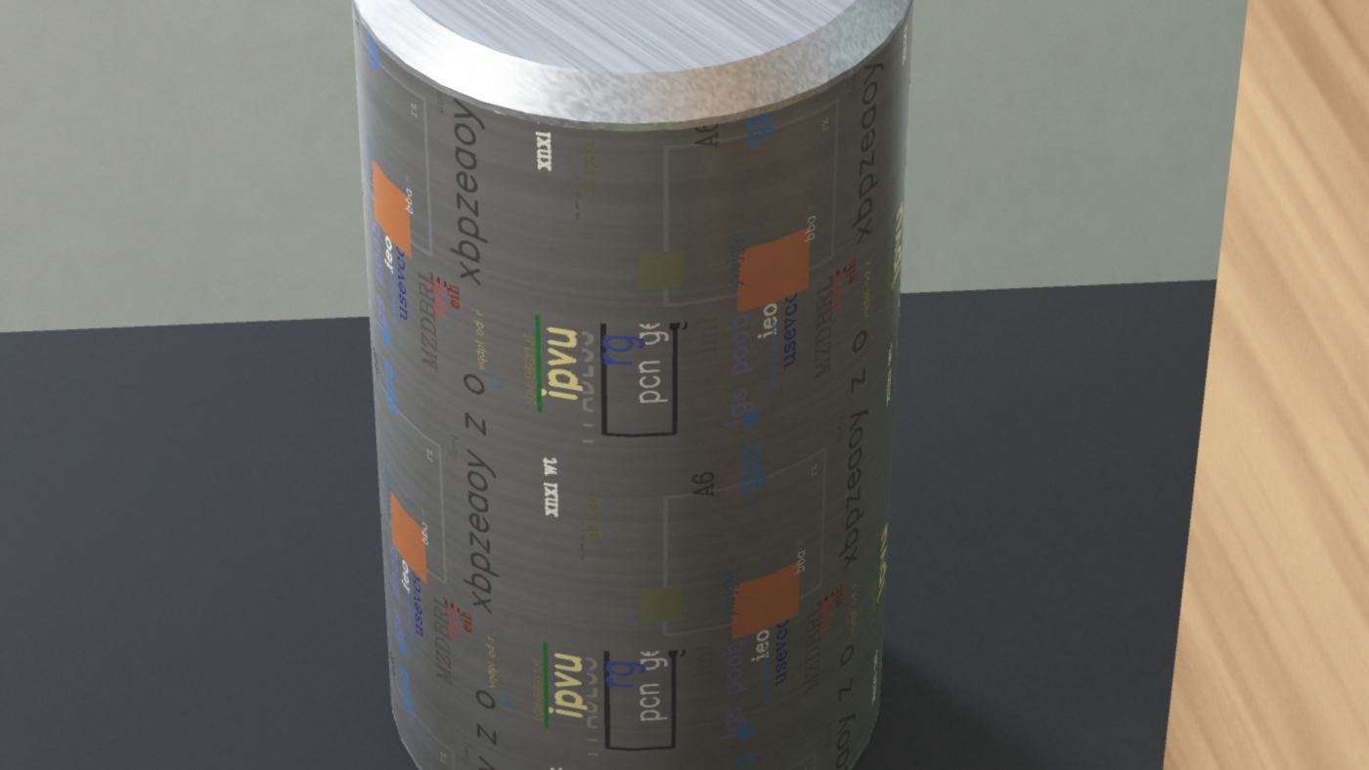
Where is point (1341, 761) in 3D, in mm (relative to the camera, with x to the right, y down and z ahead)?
(60, 35, 360)

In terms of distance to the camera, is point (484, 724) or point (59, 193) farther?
point (59, 193)

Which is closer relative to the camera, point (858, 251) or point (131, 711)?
point (858, 251)

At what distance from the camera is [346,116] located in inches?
33.49

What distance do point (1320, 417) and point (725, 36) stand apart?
4.35 inches

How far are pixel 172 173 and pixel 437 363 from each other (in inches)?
15.79

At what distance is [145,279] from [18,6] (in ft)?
0.249

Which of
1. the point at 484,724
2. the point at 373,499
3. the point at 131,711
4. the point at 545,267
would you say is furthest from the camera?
the point at 373,499

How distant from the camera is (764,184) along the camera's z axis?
0.443m

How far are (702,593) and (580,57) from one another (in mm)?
76

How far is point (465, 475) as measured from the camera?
18.64 inches

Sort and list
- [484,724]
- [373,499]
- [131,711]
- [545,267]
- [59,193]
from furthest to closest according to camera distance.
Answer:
[59,193] → [373,499] → [131,711] → [484,724] → [545,267]

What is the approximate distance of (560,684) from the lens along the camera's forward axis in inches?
19.18

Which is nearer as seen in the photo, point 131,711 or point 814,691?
point 814,691

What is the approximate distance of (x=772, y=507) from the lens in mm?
474

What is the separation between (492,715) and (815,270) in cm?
7.9

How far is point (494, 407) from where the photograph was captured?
0.464 metres

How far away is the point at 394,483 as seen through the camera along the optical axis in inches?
19.29

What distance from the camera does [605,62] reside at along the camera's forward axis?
0.436 metres

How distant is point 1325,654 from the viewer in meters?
0.360

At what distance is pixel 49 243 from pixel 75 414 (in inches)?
11.44

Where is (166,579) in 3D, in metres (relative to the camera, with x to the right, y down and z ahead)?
(-0.073, 0.027, 0.552)

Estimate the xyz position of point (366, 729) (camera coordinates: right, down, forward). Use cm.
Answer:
(-4.3, 4.6, 52.8)
